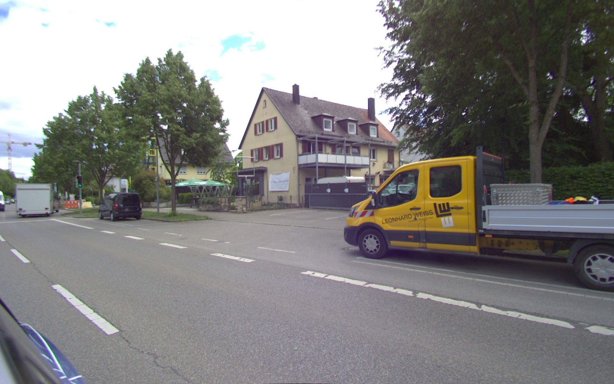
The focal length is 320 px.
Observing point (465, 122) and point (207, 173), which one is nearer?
point (465, 122)

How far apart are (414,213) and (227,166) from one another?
44.3 meters

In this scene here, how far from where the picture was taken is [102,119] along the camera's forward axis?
2955 centimetres

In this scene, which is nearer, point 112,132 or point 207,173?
point 112,132

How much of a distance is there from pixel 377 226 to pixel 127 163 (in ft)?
101

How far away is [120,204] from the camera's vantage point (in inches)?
799

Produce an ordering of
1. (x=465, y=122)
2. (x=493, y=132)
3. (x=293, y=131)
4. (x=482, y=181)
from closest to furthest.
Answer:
(x=482, y=181)
(x=493, y=132)
(x=465, y=122)
(x=293, y=131)

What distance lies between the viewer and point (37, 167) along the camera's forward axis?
46.0 m

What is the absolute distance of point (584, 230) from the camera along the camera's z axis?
4.77m

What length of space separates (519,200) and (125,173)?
33.8 m

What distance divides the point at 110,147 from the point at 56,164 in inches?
834

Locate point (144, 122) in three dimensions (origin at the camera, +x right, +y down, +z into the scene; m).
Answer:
(-8.21, -3.45, 16.63)

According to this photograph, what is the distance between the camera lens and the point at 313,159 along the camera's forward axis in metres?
27.0

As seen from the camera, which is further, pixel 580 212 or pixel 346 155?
pixel 346 155

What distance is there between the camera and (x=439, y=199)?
626cm

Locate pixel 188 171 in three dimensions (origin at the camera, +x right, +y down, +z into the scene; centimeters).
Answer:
(-1838, -308, 5150)

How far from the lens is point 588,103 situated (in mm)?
13455

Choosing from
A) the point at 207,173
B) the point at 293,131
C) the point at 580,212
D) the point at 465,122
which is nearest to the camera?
the point at 580,212

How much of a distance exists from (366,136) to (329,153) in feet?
21.9

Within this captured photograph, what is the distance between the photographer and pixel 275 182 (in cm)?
3127

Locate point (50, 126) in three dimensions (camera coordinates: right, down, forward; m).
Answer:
(-22.81, -5.67, 28.84)

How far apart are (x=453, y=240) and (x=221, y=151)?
55.5 ft

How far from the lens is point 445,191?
6546mm
